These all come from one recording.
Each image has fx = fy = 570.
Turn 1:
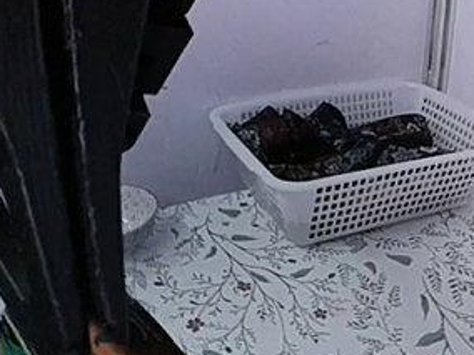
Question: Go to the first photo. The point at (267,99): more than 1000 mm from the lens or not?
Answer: nope

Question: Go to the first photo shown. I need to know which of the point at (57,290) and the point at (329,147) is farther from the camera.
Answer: the point at (329,147)

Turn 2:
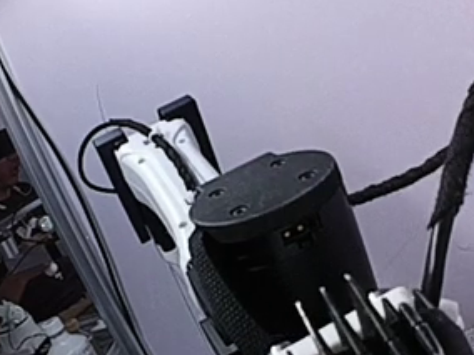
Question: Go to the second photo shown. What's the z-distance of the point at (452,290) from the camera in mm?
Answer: 744 mm

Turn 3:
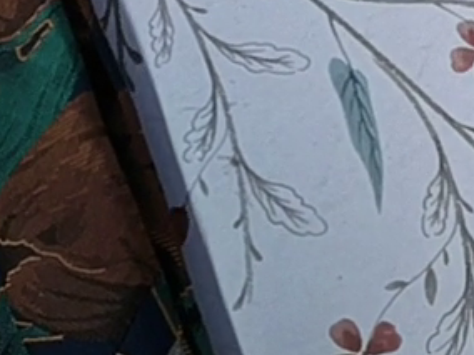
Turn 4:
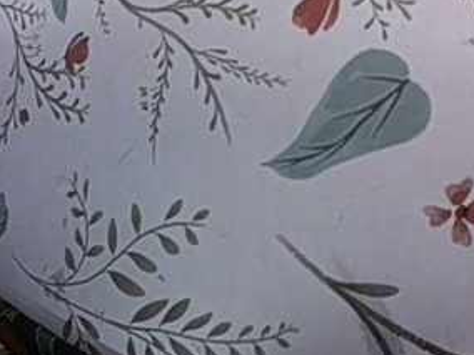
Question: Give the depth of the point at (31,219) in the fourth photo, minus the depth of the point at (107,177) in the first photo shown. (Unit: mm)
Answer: 60 mm

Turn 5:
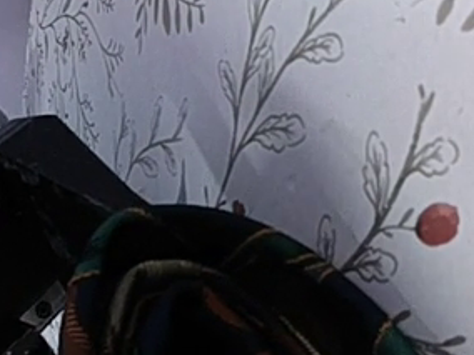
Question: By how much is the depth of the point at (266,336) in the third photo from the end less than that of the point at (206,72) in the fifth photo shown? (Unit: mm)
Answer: 38 mm

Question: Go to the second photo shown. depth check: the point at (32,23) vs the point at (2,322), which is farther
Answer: the point at (2,322)

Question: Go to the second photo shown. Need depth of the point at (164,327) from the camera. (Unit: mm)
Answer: 828 mm

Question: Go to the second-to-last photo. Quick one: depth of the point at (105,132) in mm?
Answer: 145 mm

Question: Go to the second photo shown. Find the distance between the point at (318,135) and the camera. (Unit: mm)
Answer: 722 mm

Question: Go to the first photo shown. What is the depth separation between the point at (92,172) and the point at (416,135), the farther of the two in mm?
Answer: 657 mm

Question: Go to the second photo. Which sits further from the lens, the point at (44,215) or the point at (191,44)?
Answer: the point at (44,215)

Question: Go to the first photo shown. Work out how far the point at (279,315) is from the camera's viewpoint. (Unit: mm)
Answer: 558 mm

